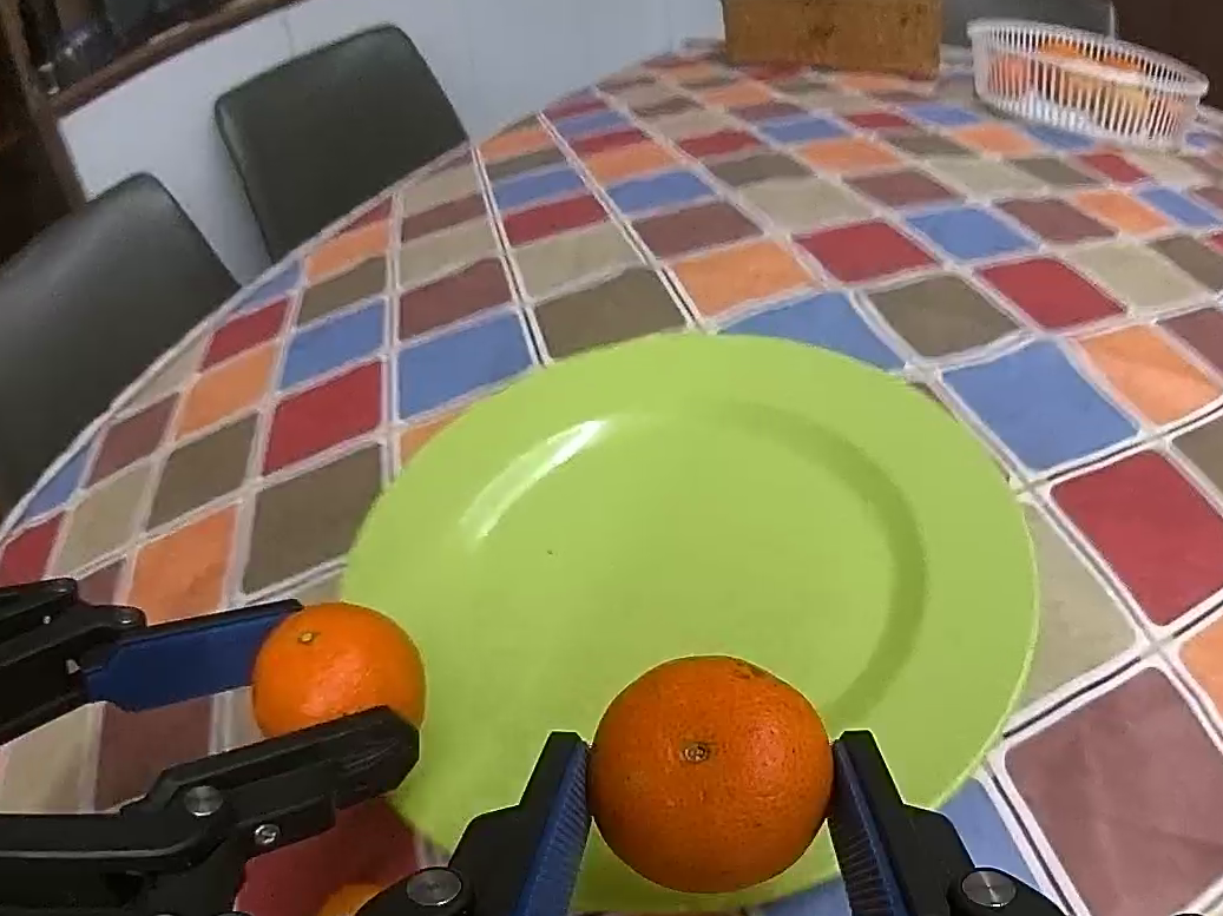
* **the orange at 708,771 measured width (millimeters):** 39
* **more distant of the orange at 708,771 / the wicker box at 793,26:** wicker box
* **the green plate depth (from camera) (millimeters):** 247
